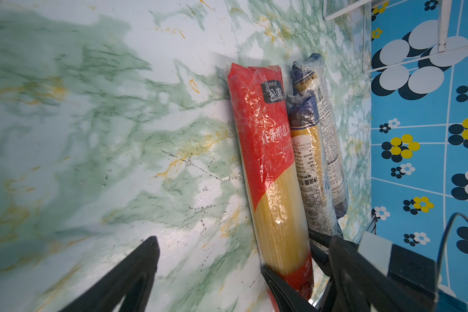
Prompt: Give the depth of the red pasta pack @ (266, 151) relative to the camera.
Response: Its depth is about 6.5 inches.

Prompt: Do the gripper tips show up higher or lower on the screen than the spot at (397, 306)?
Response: The gripper tips are higher in the camera image.

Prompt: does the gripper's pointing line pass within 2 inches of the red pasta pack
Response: yep

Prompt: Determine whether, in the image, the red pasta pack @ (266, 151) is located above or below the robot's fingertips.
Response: The red pasta pack @ (266, 151) appears above the robot's fingertips in the image.

